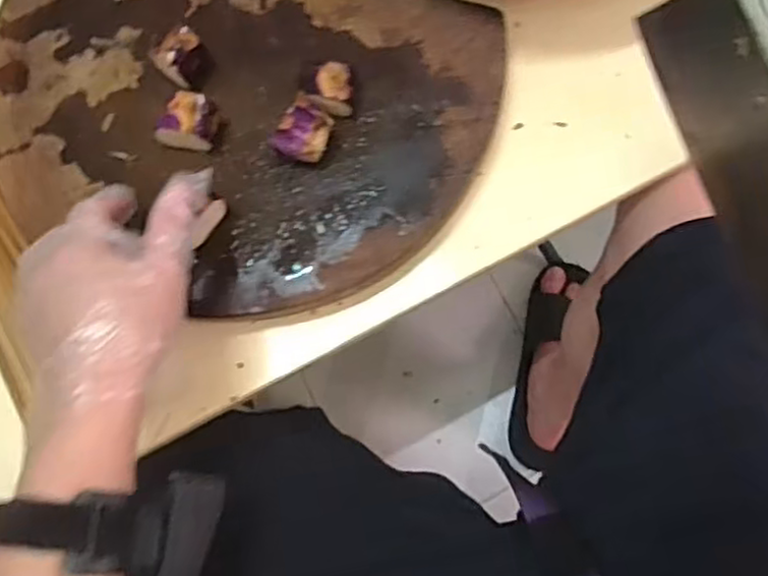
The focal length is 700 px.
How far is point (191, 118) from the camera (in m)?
0.468
